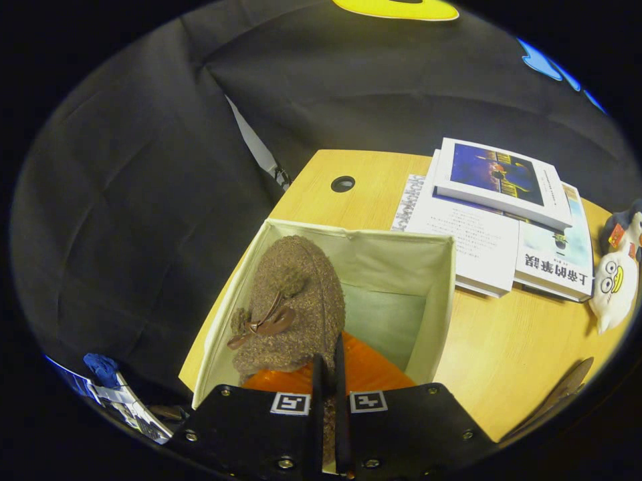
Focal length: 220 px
(1) What's the distance between the point at (x=207, y=323) and the leather bow at pixel (x=277, y=326), in centimetres? No need to be exact. Leave out the unit.
Solution: 38
(2) Where along the depth axis is the leather bow at pixel (x=277, y=326), counting from the camera, in centimetres? No need to be exact. Leave out the unit.
Solution: 11
(3) I'd like the distance from the camera to the point at (x=255, y=223). (in centimetres) No need to be exact. Leave out the unit.
Solution: 85
(4) what depth is the point at (x=207, y=323) at
(in centimetres) No need to be exact. Leave out the unit.
Solution: 39
